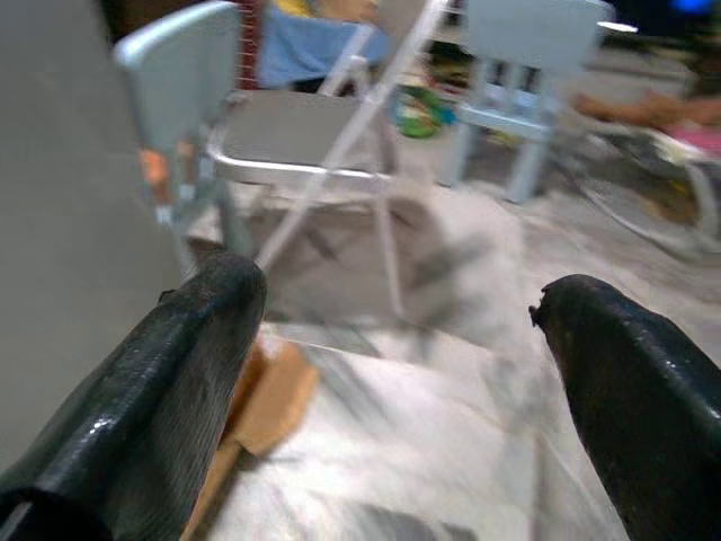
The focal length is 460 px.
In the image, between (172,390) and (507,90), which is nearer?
(172,390)

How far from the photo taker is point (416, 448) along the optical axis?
0.895m

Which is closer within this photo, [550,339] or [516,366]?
[550,339]

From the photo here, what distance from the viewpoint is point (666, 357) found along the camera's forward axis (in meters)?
0.066

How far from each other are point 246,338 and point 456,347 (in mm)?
1034

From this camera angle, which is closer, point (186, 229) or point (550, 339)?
point (550, 339)

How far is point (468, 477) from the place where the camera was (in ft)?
2.833

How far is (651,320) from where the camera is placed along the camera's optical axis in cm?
7.5

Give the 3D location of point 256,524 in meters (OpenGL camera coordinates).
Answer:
(-0.177, -0.439, -0.779)

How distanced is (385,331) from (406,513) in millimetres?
404

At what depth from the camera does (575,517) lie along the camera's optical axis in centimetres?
83.2

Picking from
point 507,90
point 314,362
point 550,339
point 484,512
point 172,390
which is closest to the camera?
point 172,390

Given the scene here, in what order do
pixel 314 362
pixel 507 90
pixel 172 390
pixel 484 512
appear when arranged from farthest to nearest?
1. pixel 507 90
2. pixel 314 362
3. pixel 484 512
4. pixel 172 390

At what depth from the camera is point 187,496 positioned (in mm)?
68

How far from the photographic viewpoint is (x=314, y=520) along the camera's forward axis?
0.791 metres

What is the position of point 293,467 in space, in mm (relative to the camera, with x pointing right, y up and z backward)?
(-124, -373, -852)

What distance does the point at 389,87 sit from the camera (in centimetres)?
75.7

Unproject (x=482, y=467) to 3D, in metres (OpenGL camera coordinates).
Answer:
(0.236, -0.385, -0.880)

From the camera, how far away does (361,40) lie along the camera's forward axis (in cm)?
107.5

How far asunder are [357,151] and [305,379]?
1.579 feet

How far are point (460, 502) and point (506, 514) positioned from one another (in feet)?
0.276

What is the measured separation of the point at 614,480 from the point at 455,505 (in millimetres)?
860

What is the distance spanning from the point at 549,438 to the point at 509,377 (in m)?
0.152
